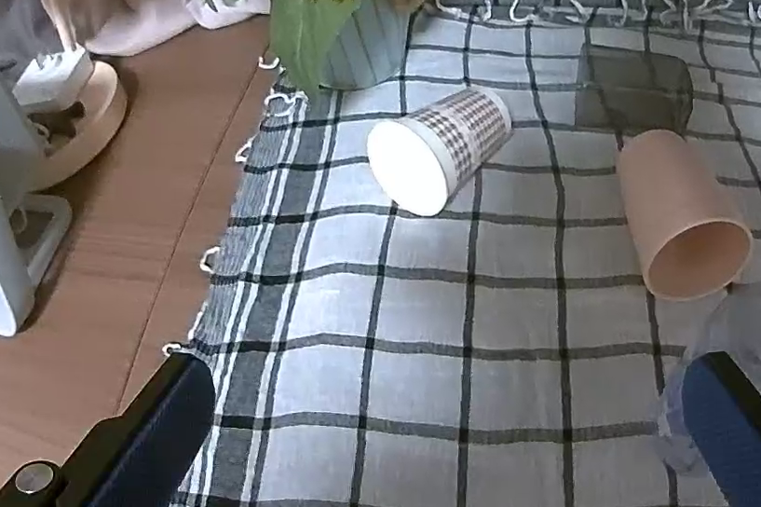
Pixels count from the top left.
### In the image, is the checked cloth at [455, 402] up or down from the patterned paper cup at [441, 150]?
down

### To reach the checked cloth at [455, 402] in this image, which way should the pink cup at [684, 215] go vertically?
down

### Given that the checked cloth at [455, 402] won't move, must the pink cup at [684, 215] go left or right to reach it?
left

### right or left: where does the pink cup at [684, 215] have to go to get to the patterned paper cup at [441, 150]?
left

### The gripper's maximum opening is 0.094 m. Is the patterned paper cup at [441, 150] narrow enough to go between the fingers?
yes

